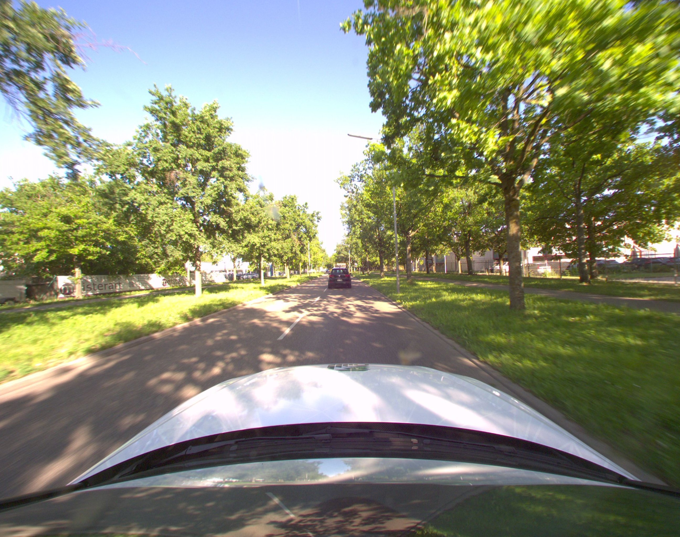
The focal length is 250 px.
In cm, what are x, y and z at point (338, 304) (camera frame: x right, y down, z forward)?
(-30, 162, 1135)

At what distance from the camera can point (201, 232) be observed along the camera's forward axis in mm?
14113

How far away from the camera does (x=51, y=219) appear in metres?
15.3

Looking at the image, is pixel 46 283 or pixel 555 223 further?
pixel 46 283

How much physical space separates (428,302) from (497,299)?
2497 millimetres

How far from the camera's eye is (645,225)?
580 inches

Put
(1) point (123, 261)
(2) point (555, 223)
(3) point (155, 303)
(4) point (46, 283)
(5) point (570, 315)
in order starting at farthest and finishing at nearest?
(1) point (123, 261) → (4) point (46, 283) → (2) point (555, 223) → (3) point (155, 303) → (5) point (570, 315)

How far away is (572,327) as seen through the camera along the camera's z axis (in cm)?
536

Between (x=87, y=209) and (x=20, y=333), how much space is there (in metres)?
14.5

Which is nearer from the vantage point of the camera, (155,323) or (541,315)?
(541,315)

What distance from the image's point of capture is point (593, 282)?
540 inches

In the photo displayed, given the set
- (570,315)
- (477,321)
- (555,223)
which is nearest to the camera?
(477,321)

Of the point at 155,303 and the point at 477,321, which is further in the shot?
the point at 155,303

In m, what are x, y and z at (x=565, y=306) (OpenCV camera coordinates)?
(6.15, 1.09, 7.09)

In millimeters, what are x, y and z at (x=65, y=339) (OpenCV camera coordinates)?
(-6797, 1754, 6202)

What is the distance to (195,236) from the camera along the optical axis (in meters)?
12.5

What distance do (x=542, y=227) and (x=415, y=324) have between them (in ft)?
54.0

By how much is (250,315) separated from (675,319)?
36.6 ft

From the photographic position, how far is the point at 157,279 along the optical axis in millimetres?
28640

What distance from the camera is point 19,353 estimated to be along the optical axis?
4.81m

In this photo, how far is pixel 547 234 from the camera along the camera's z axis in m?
17.9

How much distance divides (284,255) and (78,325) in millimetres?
32529

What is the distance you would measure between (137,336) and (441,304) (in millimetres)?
8943
